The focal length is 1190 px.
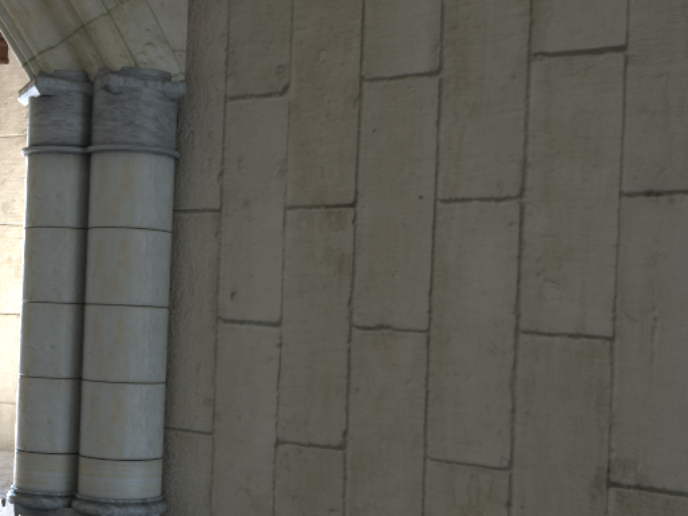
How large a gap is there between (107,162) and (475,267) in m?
1.18

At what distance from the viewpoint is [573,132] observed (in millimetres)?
2969

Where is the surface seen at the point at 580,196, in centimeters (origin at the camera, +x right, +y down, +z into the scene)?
(56, -14, 294)

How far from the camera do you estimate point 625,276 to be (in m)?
2.86

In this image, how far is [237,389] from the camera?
352 centimetres

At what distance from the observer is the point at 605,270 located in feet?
9.49

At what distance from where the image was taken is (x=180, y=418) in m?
3.65

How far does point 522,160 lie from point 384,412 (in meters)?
0.76

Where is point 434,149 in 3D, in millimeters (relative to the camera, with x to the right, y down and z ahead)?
(234, -282, 3192)

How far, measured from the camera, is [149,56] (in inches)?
142

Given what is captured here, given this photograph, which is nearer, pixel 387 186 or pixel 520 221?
pixel 520 221

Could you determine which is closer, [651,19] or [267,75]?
[651,19]

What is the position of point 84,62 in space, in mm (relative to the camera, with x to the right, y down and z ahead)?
(-791, -596, 3623)

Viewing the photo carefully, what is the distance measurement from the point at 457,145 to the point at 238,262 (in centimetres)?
79

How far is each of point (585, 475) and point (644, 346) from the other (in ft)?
1.11

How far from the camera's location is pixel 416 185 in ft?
10.5

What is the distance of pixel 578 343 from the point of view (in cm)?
291

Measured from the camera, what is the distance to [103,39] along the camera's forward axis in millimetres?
3537

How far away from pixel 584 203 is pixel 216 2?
4.54 ft

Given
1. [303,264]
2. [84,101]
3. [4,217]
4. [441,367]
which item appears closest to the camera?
[441,367]

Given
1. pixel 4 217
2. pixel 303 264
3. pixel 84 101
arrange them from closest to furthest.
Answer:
pixel 303 264 < pixel 84 101 < pixel 4 217

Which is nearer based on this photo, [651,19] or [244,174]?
[651,19]

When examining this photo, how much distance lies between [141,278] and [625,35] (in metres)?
1.52
